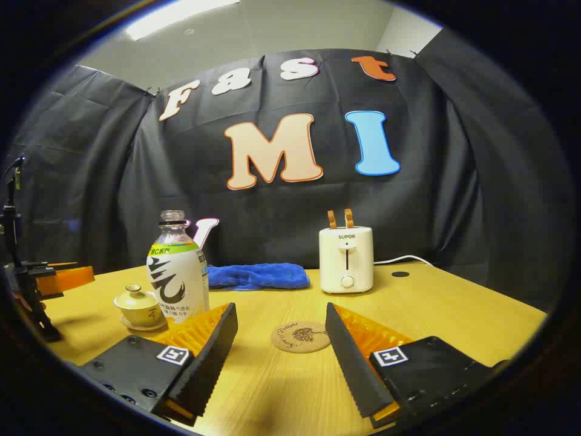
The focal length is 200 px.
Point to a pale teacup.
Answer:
(139, 306)

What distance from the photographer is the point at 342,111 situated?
62.1cm

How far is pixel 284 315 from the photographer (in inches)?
12.47

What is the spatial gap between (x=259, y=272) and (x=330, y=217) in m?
0.27

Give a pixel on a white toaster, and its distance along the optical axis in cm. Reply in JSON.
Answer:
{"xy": [347, 259], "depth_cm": 38.5}

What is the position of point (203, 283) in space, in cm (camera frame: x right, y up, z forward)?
(-8.5, -7.2, 16.5)

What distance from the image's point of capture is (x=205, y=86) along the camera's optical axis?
33.50 inches

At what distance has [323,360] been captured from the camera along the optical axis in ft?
0.57

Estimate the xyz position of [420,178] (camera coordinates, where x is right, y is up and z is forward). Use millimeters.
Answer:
(432, 150, 524)

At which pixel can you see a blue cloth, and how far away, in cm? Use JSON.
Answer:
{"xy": [259, 275], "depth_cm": 50.5}

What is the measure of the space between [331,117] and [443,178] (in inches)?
18.82

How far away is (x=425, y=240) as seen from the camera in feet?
1.76

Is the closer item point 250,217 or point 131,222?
point 250,217

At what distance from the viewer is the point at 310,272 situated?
62.3 centimetres

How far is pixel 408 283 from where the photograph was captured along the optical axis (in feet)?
1.28

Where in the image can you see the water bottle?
(177,275)

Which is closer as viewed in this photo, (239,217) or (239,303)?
(239,303)

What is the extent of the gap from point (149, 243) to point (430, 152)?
57.05 inches

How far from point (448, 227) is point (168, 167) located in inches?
51.77

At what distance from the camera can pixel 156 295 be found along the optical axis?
0.447ft

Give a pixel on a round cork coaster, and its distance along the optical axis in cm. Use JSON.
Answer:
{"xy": [300, 336], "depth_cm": 23.1}

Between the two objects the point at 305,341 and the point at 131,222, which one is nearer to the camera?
the point at 305,341
